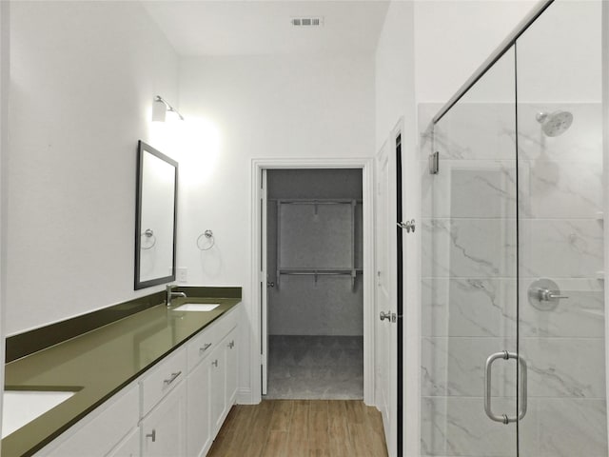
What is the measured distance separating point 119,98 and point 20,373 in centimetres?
165

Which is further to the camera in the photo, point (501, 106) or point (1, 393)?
point (501, 106)

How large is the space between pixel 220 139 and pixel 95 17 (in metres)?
1.39

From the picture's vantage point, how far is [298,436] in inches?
113

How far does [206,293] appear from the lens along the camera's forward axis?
3469mm

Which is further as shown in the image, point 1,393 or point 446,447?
point 446,447

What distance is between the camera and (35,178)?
1792 mm

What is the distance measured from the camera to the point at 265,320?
3613 millimetres

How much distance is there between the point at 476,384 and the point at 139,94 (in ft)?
8.61

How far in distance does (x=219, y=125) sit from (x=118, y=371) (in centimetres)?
244

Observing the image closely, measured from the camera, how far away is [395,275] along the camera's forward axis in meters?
2.33

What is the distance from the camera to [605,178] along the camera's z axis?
56cm

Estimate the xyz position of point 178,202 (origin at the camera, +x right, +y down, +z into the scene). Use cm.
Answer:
(-107, -22, 351)

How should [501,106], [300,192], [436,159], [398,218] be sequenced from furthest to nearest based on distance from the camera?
[300,192]
[398,218]
[436,159]
[501,106]

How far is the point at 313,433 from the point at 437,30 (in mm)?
2611

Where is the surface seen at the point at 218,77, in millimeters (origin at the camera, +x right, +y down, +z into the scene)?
(-737, -1292, 3545)

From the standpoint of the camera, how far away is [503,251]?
1.34 m

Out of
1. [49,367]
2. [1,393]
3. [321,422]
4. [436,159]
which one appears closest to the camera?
[1,393]

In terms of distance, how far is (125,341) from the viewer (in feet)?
6.63

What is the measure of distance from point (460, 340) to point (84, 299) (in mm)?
1855

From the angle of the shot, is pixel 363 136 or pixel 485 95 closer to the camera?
pixel 485 95

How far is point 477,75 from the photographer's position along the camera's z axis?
1.50 metres

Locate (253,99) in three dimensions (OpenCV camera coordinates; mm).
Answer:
(-434, -1098, 3525)
